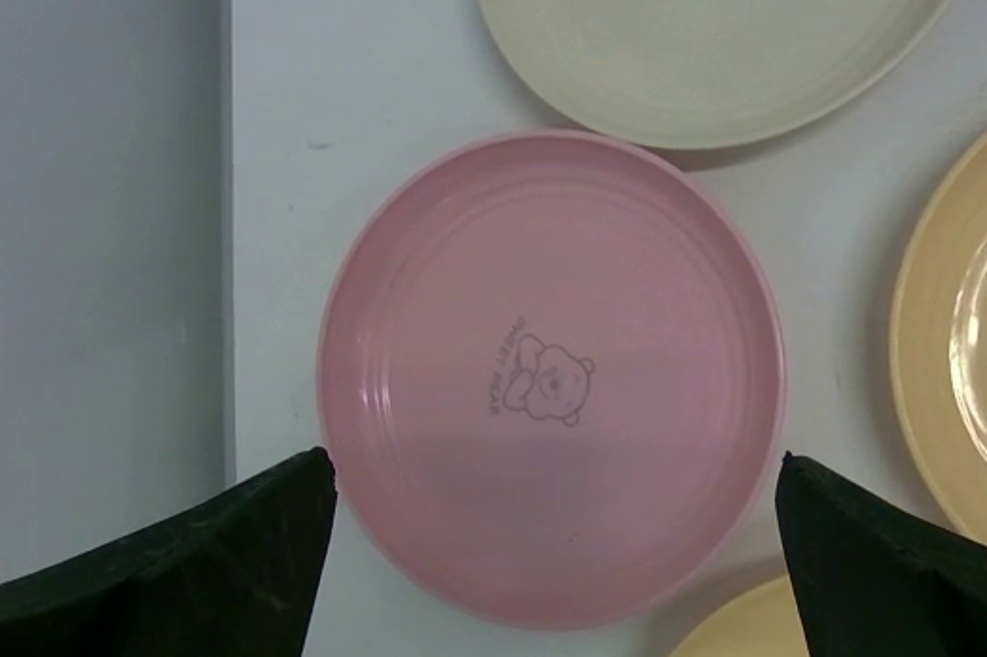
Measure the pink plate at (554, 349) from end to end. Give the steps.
Actual span ≈ 19.7 cm
Opposite edges: (380, 210), (717, 546)
Span in the image = √((717 - 380)² + (546 - 210)²) = 476 px
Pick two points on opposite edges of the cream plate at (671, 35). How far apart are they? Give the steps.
Actual span ≈ 16.8 cm
Opposite edges: (493, 35), (921, 35)
Span in the image = 921 - 493 = 428 px
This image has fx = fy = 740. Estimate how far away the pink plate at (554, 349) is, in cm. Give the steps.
Distance from the camera = focal length × actual span / span in the image = 740 × 19.7 / 476 = 30.6 cm
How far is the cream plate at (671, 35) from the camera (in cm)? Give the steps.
Distance from the camera = focal length × actual span / span in the image = 740 × 16.8 / 428 = 29.0 cm
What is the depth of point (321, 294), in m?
0.354
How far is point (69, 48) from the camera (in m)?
0.378
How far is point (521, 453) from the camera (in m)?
0.318
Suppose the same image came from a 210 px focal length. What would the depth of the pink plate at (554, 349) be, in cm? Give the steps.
Distance from the camera = focal length × actual span / span in the image = 210 × 19.7 / 476 = 8.7 cm
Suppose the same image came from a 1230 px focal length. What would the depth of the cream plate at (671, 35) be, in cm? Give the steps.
Distance from the camera = focal length × actual span / span in the image = 1230 × 16.8 / 428 = 48.3 cm
